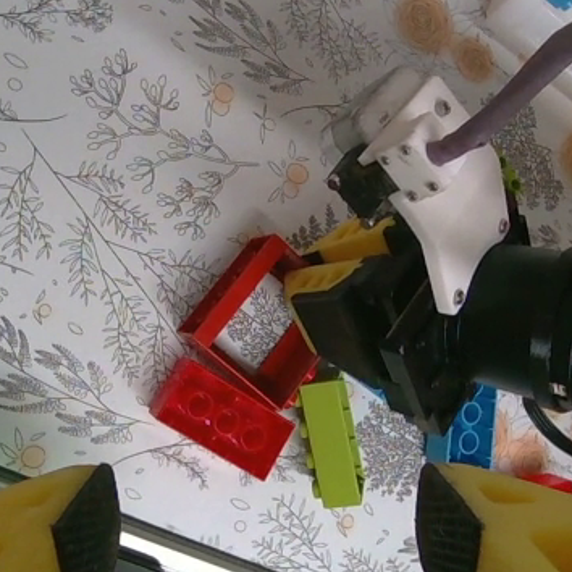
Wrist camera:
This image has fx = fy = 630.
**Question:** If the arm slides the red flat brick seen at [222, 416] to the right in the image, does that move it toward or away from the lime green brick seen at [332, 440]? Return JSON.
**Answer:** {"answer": "toward"}

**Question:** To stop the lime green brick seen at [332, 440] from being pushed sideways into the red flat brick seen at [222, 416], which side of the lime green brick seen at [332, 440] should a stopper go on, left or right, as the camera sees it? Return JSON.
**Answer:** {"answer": "left"}

